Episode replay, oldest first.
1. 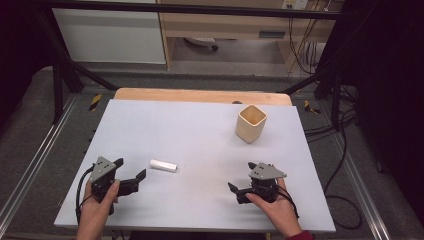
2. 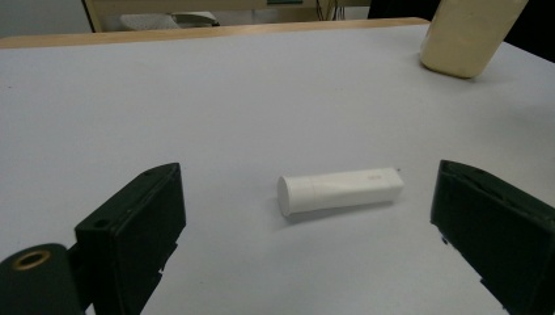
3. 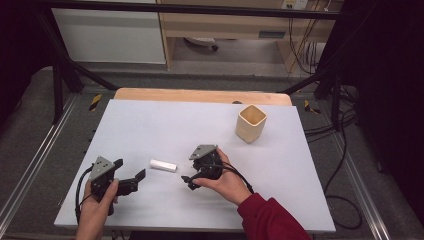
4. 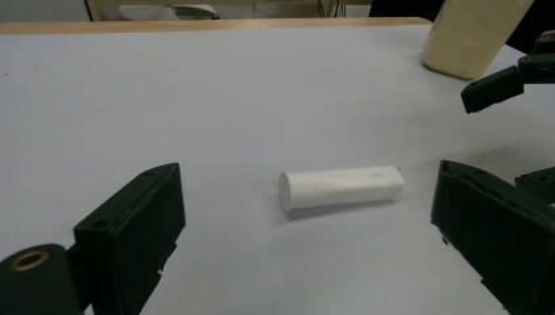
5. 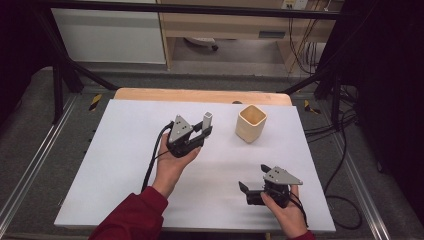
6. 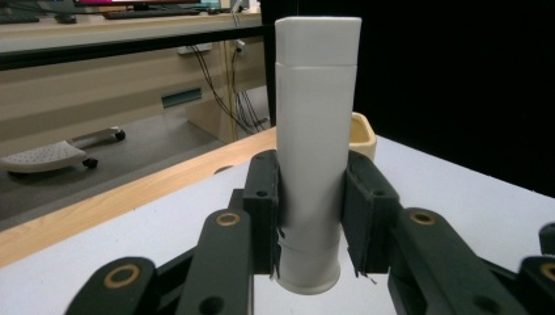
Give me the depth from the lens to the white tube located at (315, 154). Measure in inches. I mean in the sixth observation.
3.4 inches
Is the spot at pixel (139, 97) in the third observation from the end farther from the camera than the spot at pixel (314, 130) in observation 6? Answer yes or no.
Yes
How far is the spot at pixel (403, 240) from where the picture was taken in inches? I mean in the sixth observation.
2.6 inches
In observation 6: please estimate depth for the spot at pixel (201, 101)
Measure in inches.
60.2 inches
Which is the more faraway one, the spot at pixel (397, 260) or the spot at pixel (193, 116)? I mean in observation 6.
The spot at pixel (193, 116)
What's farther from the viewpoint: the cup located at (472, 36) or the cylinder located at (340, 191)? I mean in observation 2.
The cup
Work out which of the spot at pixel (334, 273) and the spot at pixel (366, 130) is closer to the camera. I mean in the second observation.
The spot at pixel (334, 273)
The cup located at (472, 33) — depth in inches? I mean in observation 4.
13.8 inches
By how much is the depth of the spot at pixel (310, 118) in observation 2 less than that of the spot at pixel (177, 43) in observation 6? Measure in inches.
28.2 inches
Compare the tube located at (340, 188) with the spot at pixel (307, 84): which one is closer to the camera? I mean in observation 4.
The tube located at (340, 188)
